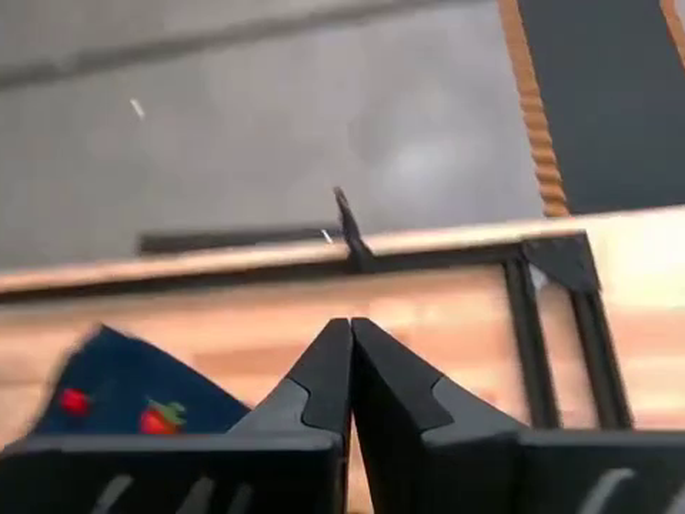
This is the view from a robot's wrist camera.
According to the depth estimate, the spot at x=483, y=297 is 18.5 inches from the camera.
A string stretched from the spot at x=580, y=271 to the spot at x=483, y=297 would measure 3.5 inches.
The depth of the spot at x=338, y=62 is 64.8 inches.
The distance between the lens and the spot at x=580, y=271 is 17.6 inches.
